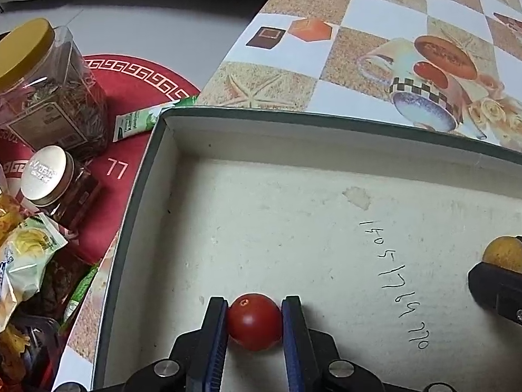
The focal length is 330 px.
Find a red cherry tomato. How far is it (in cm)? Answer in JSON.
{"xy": [254, 320], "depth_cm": 10.7}
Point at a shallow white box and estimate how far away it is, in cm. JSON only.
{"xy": [358, 137], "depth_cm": 13.2}
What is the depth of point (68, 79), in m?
0.307
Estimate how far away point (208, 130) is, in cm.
14.0
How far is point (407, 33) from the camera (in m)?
0.196
